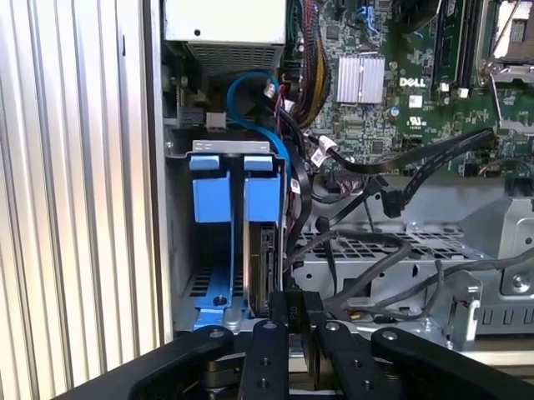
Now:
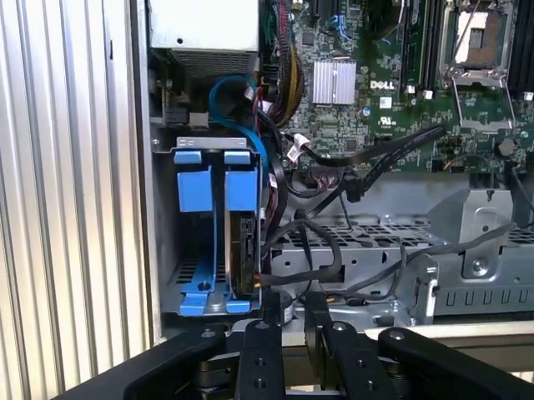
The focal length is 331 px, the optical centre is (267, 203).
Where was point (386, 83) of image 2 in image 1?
[417, 80]
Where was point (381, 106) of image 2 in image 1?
[411, 105]
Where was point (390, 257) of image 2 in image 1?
[422, 270]
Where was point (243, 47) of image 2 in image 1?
[267, 40]
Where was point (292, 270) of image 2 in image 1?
[314, 283]
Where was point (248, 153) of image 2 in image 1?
[270, 158]
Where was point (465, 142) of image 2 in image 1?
[502, 145]
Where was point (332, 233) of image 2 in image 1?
[356, 242]
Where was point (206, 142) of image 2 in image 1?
[224, 146]
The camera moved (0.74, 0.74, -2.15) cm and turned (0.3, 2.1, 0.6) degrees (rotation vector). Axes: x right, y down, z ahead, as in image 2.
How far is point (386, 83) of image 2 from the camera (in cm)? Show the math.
Match in image 1: (417, 80)
Lens distortion: small
With the camera's turn undone = (417, 80) rotated by (-0.3, -2.1, -0.6) degrees = (401, 82)
Disparity in x = 401 - 386 = 15 px
Pixels from centre = 401 - 267 = 134 px
Depth = (focal length * move right - pixels from centre * move ahead) / disparity = (331 * 0.74 - 134 * (-2.15)) / 15 = (244.94 - (-288.1)) / 15 = 533.04 / 15 = 35.5 cm
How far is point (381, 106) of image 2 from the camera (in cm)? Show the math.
Match in image 1: (411, 105)
Lens distortion: small
With the camera's turn undone = (411, 105) rotated by (-0.3, -2.1, -0.6) degrees = (396, 107)
Disparity in x = 396 - 381 = 15 px
Pixels from centre = 396 - 267 = 129 px
Depth = (focal length * move right - pixels from centre * move ahead) / disparity = (331 * 0.74 - 129 * (-2.15)) / 15 = (244.94 - (-277.35)) / 15 = 522.29 / 15 = 34.8 cm
